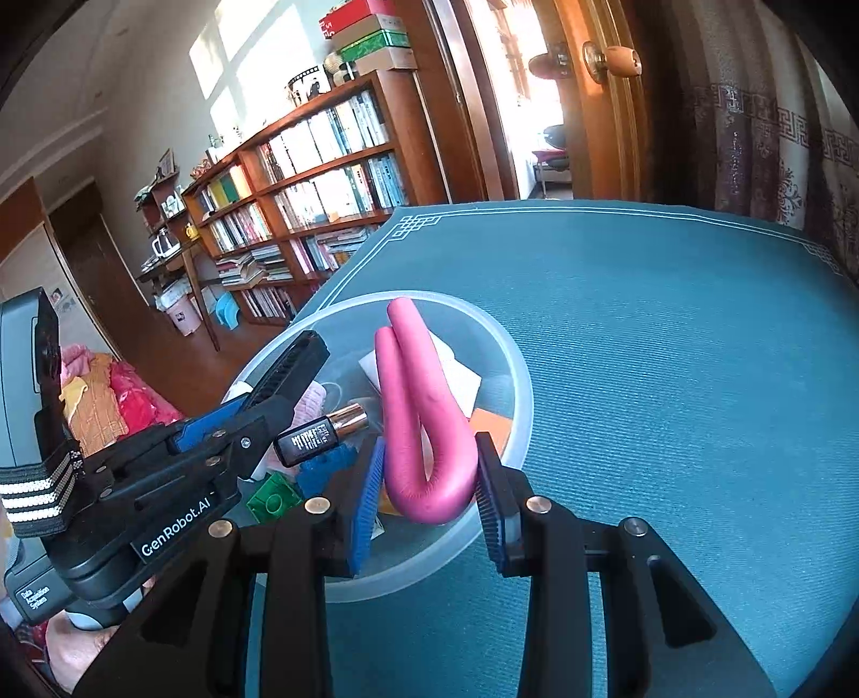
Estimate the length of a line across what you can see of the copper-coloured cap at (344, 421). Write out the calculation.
True span ≈ 2.1 cm
Endpoints: (333, 427), (364, 412)
Apparent span = sqrt((364 - 333)^2 + (427 - 412)^2) = 34 px
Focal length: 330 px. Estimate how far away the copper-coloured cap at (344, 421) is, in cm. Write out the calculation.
Depth = focal length * true span / apparent span = 330 * 2.1 / 34 = 20.4 cm
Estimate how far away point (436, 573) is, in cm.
13.8
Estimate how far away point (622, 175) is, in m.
0.427
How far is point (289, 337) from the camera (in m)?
0.262
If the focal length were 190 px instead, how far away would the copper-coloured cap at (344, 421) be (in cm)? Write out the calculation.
Depth = focal length * true span / apparent span = 190 * 2.1 / 34 = 11.7 cm
